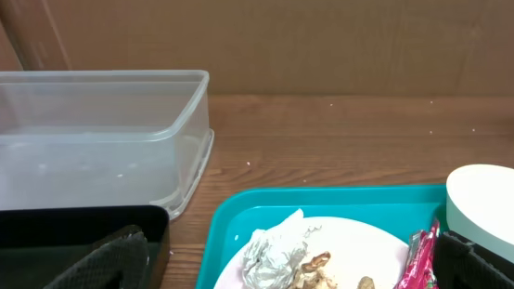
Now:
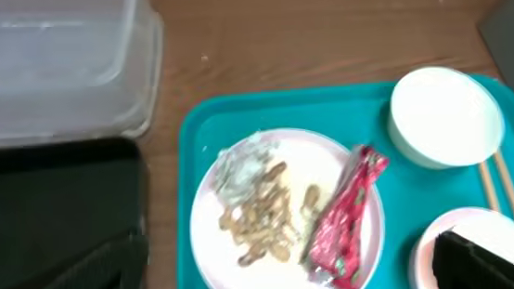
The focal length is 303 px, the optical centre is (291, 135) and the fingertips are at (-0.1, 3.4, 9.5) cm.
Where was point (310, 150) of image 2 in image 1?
[361, 239]
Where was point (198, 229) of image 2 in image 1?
out of view
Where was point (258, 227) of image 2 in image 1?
out of view
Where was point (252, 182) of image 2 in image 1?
[290, 264]
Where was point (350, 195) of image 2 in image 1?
[419, 277]
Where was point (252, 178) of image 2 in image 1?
[290, 259]
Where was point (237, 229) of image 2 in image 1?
out of view
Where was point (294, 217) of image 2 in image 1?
out of view
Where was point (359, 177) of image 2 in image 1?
[425, 258]
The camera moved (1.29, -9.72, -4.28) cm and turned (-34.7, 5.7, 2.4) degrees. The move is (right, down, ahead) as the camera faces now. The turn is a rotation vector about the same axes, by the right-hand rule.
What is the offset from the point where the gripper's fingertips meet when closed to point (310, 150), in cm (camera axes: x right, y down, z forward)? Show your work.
In image 1: (361, 239)
Lens distortion: small
Corrected for the turn = (361, 239) rotated by (34.7, -5.7, -2.4) degrees = (328, 47)
Parallax in y = 47 - 150 = -103 px
Pixels from centre = 47 - 135 = -88 px
Depth = (focal length * move down - pixels from centre * move ahead) / parallax = (303 * (-9.72) - (-88) * (-4.28)) / (-103) = (-2945.16 - 376.64) / (-103) = -3321.8 / (-103) = 32.3 cm
Right of the camera = (x - centre x) * depth / focal length = (310 - 291) * 32.3 / 303 = 2.0 cm
Down from the camera = (y - centre y) * depth / focal length = (150 - 135) * 32.3 / 303 = 1.6 cm
Offset = (right, down, depth) - fingertips = (2.0, 1.6, 32.3) - (-0.1, 3.4, 9.5) = (2.1, -1.8, 22.8) cm
Between the fingers? no
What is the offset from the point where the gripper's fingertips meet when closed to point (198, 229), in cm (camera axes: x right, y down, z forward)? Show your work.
In image 1: out of view, so can't triangulate
Depth ~ 28.7 cm
Right of the camera = (x - centre x) * depth / focal length = (198 - 291) * 28.7 / 303 = -8.8 cm
Down from the camera = (y - centre y) * depth / focal length = (229 - 135) * 28.7 / 303 = 8.9 cm
Offset = (right, down, depth) - fingertips = (-8.8, 8.9, 28.7) - (-0.1, 3.4, 9.5) = (-8.7, 5.5, 19.2) cm
Between the fingers? no
